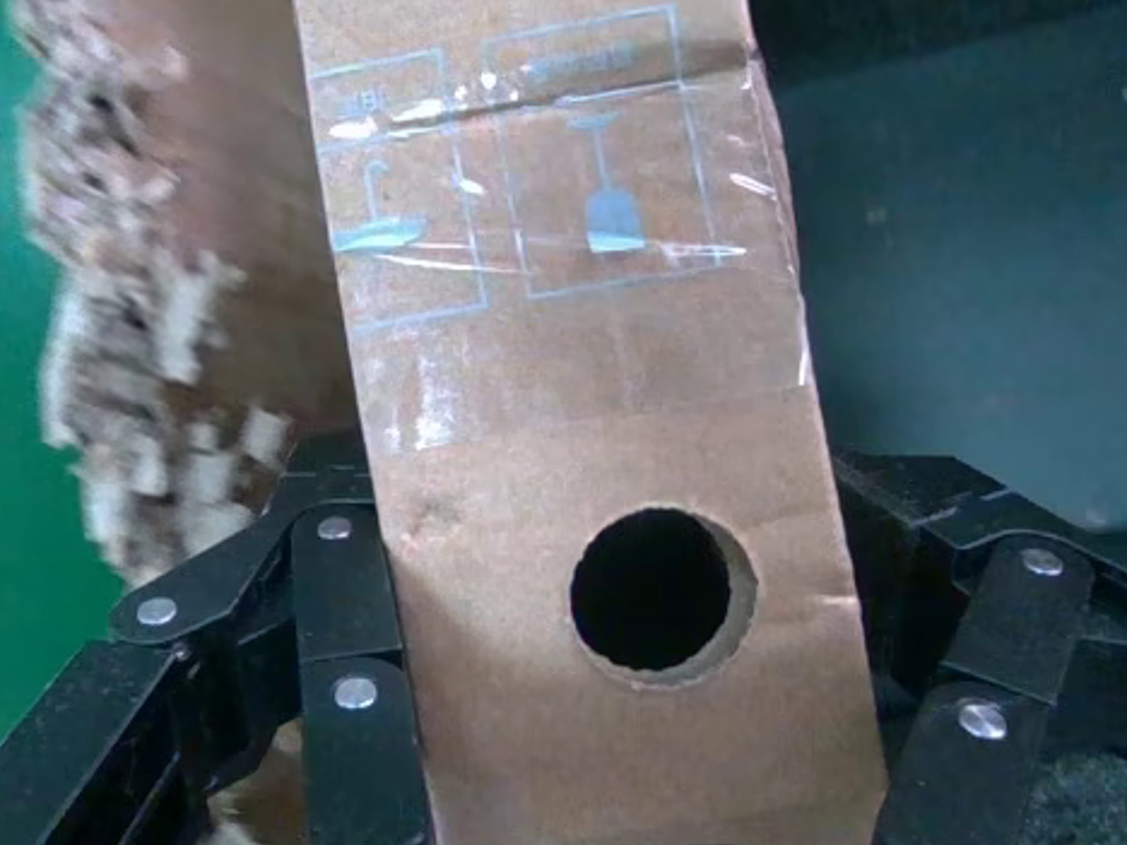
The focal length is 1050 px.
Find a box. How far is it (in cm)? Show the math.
Position in the image: (535, 78)
Edges: (360, 400), (801, 324)
Size in the image = sqrt((801 - 360)**2 + (400 - 324)**2) = 448 px
Actual size ~ 5.2 cm
Depth = focal length * actual size / size in the image = 1050 * 5.2 / 448 = 12.2 cm
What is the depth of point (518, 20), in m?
0.122
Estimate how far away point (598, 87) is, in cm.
12.1
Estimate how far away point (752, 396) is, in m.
0.120
